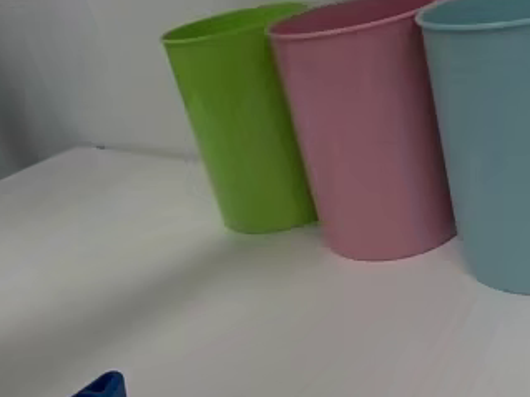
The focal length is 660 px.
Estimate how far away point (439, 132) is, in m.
0.513
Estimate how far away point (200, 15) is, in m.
0.770
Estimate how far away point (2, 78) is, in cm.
116.7
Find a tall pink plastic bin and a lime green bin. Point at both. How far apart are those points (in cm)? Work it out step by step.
Tall pink plastic bin: at (372, 130), depth ≈ 51.3 cm
Lime green bin: at (246, 115), depth ≈ 61.1 cm
Difference across the image ≈ 11.9 cm
Depth difference = 61.1 − 51.3 = 9.8 cm
Distance = √(difference across the image² + depth difference²) = √(11.9² + 9.8²) = 15.4 cm
